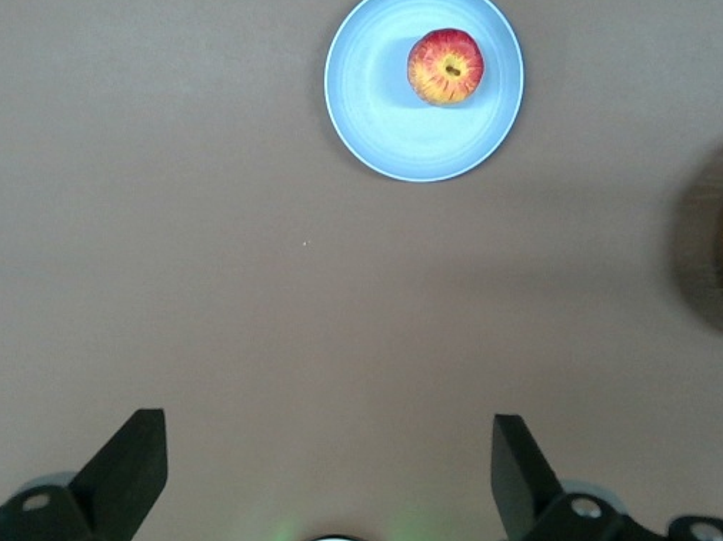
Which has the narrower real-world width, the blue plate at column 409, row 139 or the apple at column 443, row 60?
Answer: The apple
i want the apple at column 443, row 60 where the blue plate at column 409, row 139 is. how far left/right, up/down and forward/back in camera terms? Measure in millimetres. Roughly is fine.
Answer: 26 millimetres left, 60 millimetres down, 72 millimetres forward
